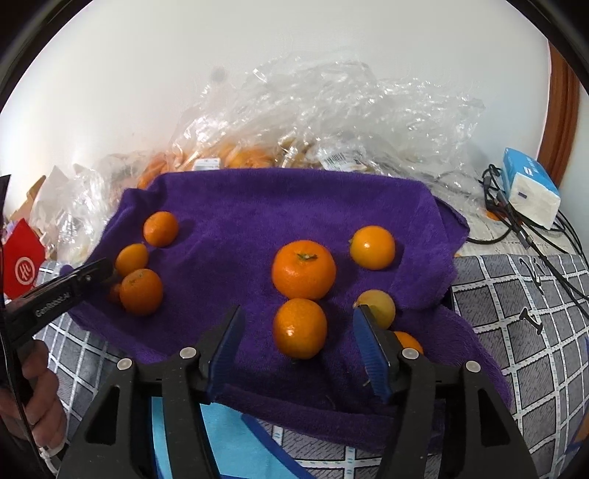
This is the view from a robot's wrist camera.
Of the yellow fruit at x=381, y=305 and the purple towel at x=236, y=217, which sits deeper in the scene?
the purple towel
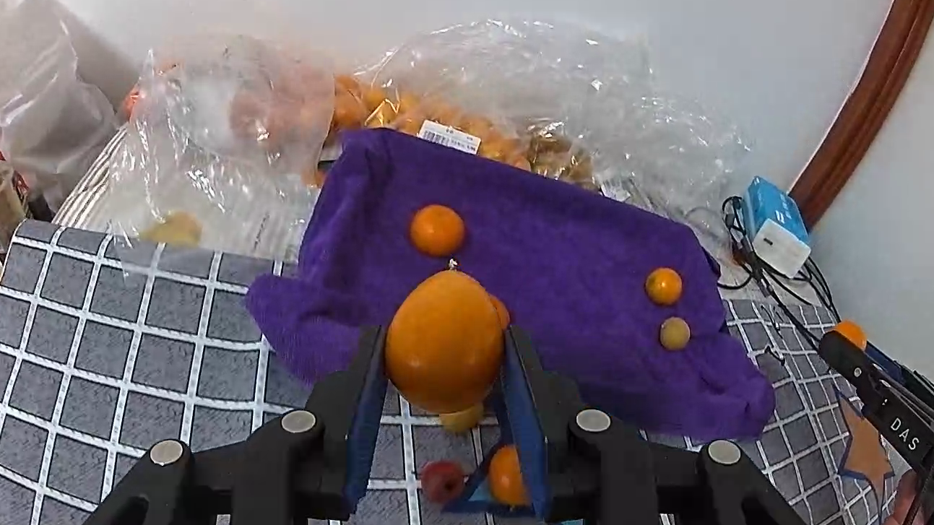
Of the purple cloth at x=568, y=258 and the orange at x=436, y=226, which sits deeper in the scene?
the purple cloth
